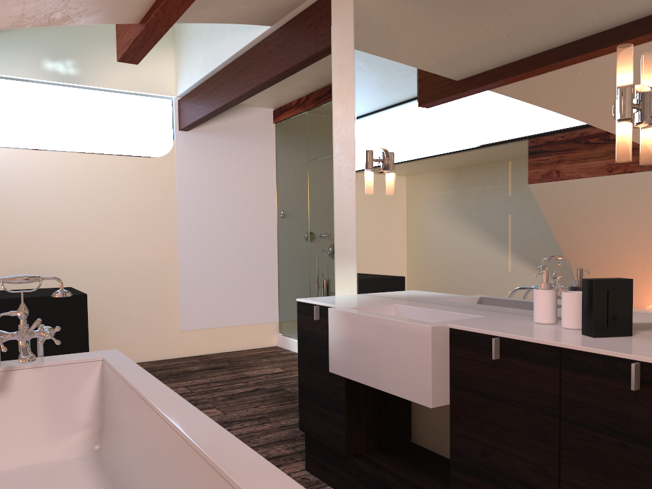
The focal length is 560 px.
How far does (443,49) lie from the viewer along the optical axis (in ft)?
7.71

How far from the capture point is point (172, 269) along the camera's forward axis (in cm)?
542

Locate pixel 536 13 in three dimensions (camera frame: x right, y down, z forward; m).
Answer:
(0.73, -0.88, 1.96)

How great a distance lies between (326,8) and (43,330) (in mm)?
2267

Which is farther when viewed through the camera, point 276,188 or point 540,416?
point 276,188

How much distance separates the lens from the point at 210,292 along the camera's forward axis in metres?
5.63

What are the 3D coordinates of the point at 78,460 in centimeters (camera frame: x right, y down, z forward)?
(-96, 75, 220)

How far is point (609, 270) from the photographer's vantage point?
175cm

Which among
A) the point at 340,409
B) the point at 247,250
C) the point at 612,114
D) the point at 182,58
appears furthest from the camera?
the point at 247,250

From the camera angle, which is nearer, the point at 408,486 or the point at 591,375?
the point at 591,375

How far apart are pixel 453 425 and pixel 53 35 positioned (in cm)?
481

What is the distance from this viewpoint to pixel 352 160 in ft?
9.64

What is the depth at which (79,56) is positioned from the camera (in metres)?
4.98

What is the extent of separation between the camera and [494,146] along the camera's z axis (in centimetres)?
212

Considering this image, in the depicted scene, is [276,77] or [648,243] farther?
[276,77]

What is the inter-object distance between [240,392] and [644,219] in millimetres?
3204

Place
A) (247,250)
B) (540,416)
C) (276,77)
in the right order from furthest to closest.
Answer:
(247,250) → (276,77) → (540,416)

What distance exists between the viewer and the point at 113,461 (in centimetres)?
208

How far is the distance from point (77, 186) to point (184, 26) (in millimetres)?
1758

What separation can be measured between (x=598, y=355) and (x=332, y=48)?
230 cm

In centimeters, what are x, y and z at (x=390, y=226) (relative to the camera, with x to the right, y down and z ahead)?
(30, -19, 266)

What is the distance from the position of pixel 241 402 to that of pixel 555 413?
2776 mm

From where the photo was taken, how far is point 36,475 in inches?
80.9
